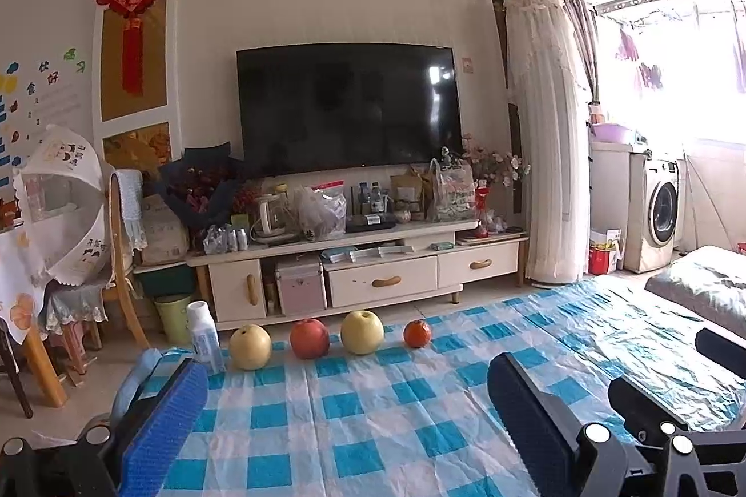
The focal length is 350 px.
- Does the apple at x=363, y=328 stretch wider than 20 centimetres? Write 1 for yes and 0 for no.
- 0
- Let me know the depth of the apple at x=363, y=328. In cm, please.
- It's roughly 61.7 centimetres from the lens.
